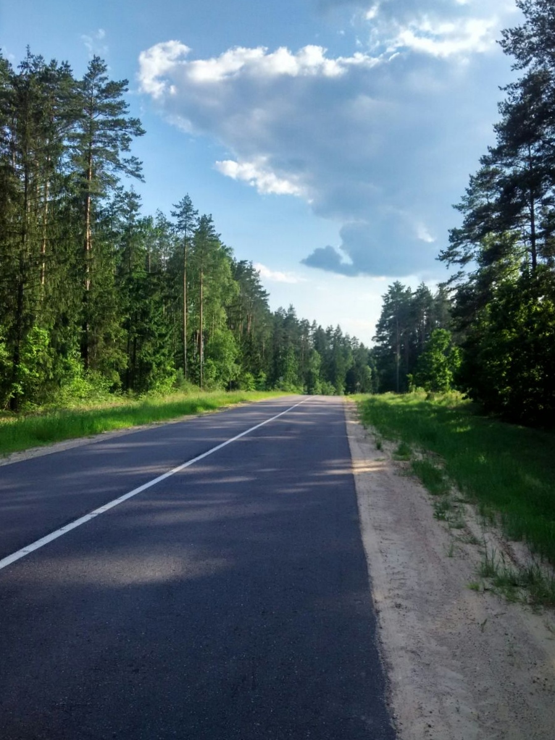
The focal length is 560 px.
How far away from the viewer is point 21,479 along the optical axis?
945 centimetres

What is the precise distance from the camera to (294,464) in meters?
11.7

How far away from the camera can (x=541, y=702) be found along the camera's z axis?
10.7 feet

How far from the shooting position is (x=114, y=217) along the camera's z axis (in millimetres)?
42594

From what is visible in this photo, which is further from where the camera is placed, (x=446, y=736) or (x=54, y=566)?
(x=54, y=566)

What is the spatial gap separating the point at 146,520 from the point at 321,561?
2461mm

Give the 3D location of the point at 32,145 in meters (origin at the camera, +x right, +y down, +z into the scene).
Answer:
(-10.02, -9.18, 22.84)

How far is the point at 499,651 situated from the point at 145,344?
41.6m

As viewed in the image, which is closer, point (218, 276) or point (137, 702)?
point (137, 702)

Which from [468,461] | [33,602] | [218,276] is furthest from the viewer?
[218,276]

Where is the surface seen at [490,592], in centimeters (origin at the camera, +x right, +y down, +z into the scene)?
(188, 196, 492)

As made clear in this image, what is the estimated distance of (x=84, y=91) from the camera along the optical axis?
95.8ft

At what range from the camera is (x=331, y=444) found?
15.6 m

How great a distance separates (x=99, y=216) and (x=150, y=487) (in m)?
27.6

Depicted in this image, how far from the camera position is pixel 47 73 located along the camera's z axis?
25016 mm

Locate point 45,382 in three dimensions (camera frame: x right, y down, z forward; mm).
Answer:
(-10376, 538, 24969)

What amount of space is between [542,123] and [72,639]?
1870 centimetres

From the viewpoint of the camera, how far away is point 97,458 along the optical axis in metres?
11.8

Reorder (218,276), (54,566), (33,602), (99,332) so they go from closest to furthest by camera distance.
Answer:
1. (33,602)
2. (54,566)
3. (99,332)
4. (218,276)

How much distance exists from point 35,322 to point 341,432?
1362cm

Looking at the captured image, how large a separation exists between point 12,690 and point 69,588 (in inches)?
59.7

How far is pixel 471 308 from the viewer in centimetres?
3048

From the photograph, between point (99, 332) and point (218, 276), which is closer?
point (99, 332)
